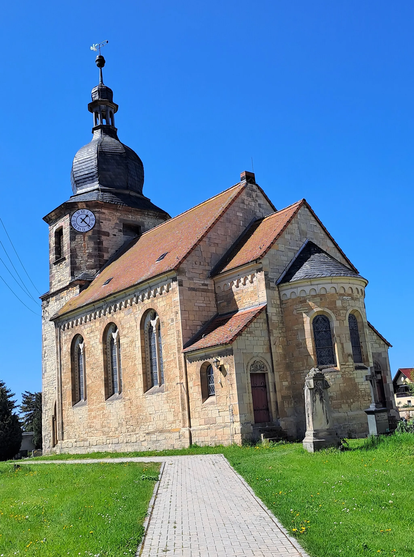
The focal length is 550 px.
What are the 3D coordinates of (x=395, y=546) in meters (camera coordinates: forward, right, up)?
(6.46, 2.22, -3.15)

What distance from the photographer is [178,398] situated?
21016 mm

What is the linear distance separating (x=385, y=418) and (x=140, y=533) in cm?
1103

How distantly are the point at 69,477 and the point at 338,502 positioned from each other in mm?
8043

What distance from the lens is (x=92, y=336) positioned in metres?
26.9

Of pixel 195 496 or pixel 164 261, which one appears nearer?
pixel 195 496

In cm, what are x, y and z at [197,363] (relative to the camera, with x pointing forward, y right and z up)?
(2028, -34, -314)

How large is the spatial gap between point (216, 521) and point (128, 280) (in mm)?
17993

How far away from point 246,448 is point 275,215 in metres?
10.8

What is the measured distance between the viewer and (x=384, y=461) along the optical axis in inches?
463

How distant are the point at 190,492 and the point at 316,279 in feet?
38.1

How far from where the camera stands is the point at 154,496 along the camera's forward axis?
10453 mm

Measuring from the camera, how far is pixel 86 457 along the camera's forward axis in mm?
23234

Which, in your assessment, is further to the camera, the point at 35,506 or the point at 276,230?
the point at 276,230

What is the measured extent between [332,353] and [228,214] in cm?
781

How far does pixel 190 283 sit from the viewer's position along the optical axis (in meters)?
22.2

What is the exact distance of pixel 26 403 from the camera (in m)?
54.3

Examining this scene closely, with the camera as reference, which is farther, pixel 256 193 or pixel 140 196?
pixel 140 196

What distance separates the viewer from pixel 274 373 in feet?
65.9

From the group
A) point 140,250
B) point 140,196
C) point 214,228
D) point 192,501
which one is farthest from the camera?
point 140,196

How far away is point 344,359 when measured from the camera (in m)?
20.1

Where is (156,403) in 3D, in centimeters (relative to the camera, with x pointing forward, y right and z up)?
(2222, -206, -503)

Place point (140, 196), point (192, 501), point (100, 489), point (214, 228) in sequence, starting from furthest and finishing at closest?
point (140, 196), point (214, 228), point (100, 489), point (192, 501)
